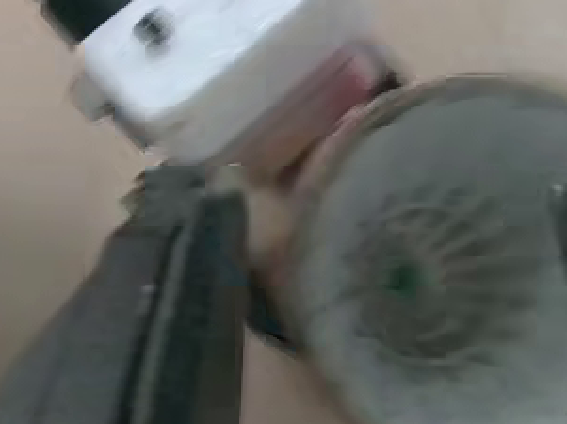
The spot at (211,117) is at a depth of 13.4 cm.
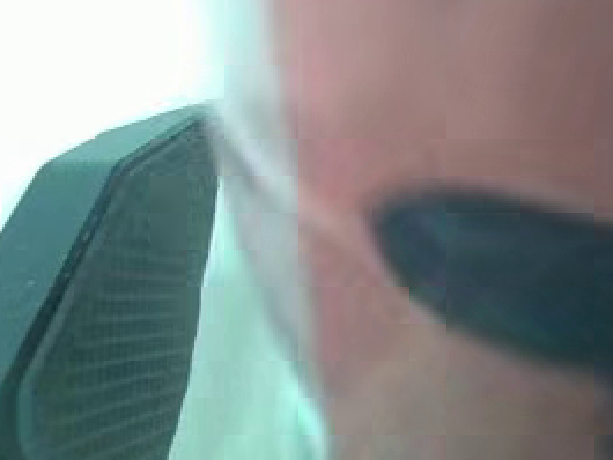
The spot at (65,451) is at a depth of 6.8 cm.
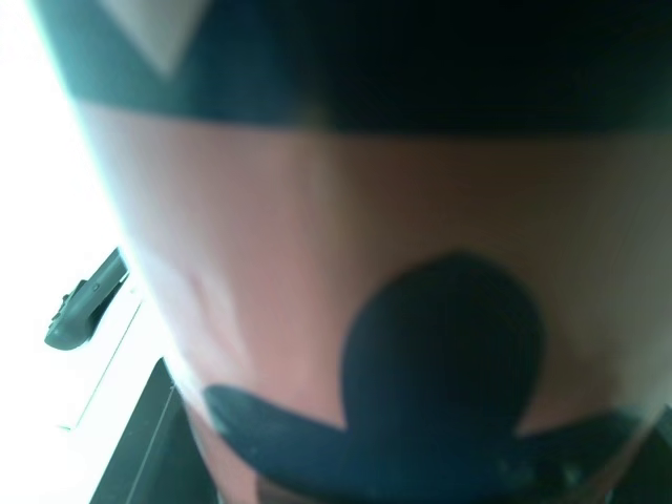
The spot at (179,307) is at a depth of 6.4 cm.
